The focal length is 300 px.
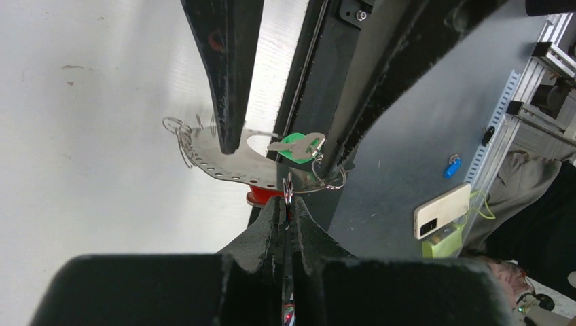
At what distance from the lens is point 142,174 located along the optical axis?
354 mm

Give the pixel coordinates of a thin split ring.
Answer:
(288, 189)

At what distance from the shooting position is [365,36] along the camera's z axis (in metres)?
0.094

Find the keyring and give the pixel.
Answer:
(228, 163)

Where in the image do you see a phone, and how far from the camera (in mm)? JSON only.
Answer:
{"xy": [441, 210], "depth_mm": 644}

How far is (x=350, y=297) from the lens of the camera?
31mm

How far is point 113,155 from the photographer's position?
0.334 metres

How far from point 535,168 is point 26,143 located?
1.117 m

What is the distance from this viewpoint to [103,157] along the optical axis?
32.9 cm

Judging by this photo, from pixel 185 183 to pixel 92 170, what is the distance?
104 mm

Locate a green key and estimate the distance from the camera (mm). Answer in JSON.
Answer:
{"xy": [299, 146], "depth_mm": 216}

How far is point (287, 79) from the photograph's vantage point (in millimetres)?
401

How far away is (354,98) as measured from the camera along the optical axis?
0.094m

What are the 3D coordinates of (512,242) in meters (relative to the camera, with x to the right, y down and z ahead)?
(0.696, 0.243, 0.919)

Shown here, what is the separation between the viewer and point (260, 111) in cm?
39.5

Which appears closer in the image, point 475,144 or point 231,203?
point 231,203

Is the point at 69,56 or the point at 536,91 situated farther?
the point at 536,91

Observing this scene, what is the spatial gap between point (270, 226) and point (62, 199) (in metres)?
0.336

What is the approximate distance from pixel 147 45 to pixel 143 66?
23mm

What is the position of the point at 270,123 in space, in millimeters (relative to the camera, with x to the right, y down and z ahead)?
(-29, -57, 407)

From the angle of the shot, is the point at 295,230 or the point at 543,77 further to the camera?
the point at 543,77
